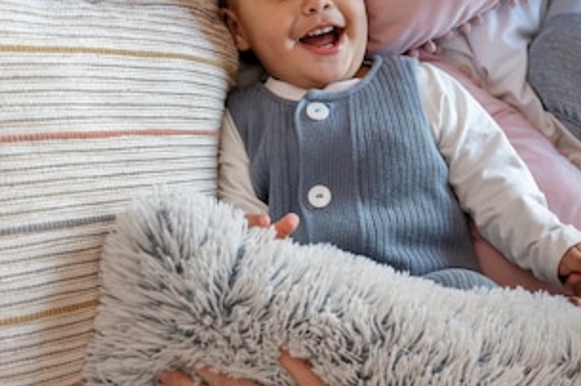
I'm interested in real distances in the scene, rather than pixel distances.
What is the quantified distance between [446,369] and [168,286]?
27 cm

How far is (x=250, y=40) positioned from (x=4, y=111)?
0.36m

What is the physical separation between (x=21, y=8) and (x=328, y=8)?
35 cm

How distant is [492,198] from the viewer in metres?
1.06

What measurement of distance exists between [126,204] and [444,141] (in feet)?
1.34

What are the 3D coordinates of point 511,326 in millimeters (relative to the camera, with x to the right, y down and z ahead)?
(215, 130, 832)

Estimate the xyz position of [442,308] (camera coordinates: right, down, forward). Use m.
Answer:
(0.15, 0.11, 0.84)

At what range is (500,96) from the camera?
3.94ft

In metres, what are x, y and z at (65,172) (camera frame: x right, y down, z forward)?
(-0.21, -0.02, 0.89)

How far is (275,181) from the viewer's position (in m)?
1.06

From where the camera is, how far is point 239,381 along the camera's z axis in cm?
85

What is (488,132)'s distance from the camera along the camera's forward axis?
43.2 inches

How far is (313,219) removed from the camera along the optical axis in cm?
103

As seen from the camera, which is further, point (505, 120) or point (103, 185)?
point (505, 120)

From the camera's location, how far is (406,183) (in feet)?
3.47

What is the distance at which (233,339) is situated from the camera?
0.84m

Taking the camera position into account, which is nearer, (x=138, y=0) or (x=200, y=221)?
(x=200, y=221)

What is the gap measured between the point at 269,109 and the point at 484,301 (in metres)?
0.38

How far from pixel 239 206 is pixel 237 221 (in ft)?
0.60

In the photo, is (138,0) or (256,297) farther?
(138,0)

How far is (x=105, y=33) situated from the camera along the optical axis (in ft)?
3.13
